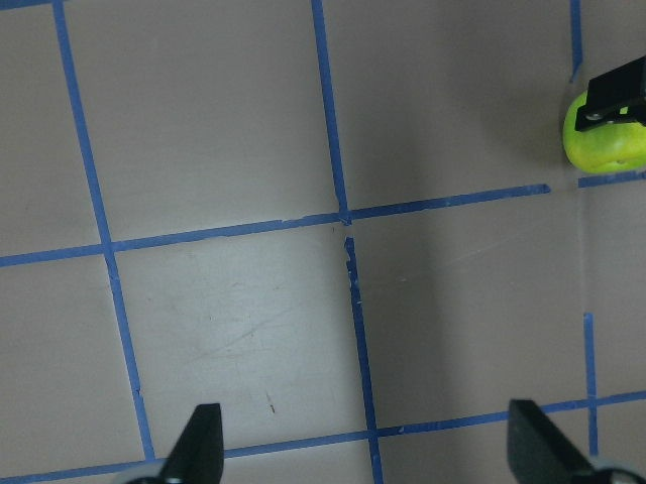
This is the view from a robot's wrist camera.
Point column 570, row 315 is at a depth of 48.9 centimetres.
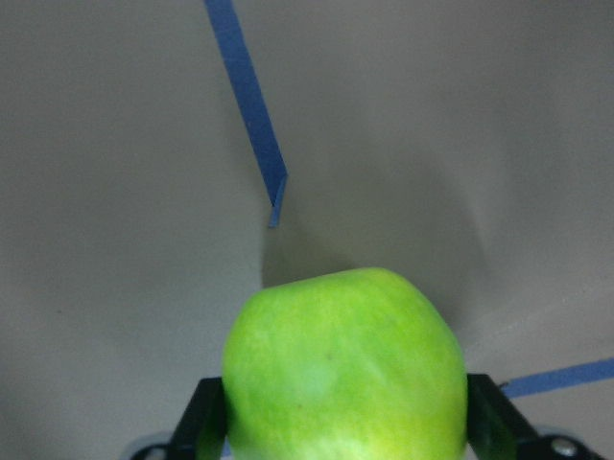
Point column 451, row 257 is at a depth of 17.9 centimetres.
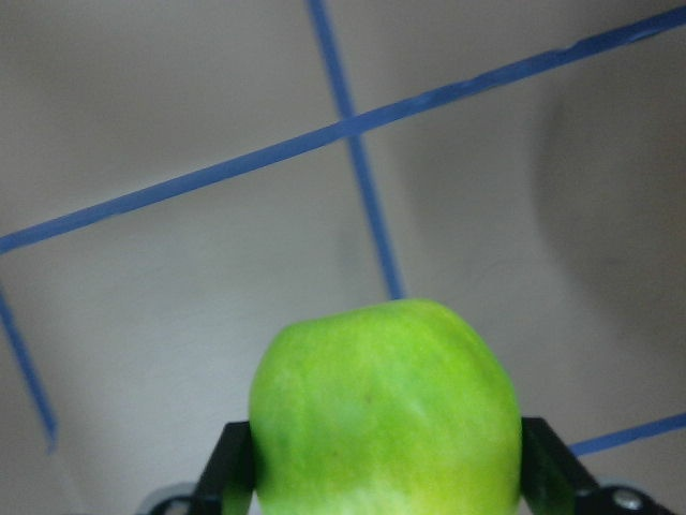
Point column 264, row 251 is at a depth of 30.8 centimetres.
